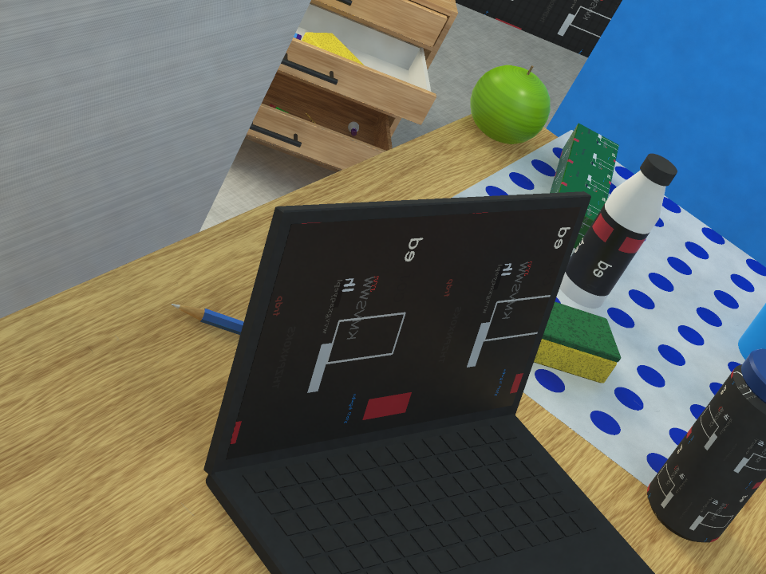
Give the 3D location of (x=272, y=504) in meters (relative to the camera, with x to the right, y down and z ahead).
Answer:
(-0.071, 0.140, 1.054)

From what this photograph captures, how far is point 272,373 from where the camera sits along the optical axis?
1048 mm

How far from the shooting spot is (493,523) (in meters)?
1.144

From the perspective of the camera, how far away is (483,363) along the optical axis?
1.206 m

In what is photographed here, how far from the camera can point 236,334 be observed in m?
1.207

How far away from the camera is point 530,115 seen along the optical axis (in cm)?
163.7

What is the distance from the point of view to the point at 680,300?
1.580m

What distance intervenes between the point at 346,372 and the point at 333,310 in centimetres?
5.9

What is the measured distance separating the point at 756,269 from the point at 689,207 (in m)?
0.292

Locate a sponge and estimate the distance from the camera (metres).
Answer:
[578,344], 1.358 metres

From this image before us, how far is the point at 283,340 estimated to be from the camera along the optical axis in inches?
40.97

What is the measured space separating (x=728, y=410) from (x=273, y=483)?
1.167 feet

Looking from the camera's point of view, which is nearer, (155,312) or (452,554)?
(452,554)

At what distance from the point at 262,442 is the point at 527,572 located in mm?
206

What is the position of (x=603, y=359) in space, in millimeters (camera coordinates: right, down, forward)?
(185, 61, 1371)

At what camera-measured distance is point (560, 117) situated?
80.65 inches

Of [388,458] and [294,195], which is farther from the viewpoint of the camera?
[294,195]

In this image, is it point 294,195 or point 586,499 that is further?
point 294,195
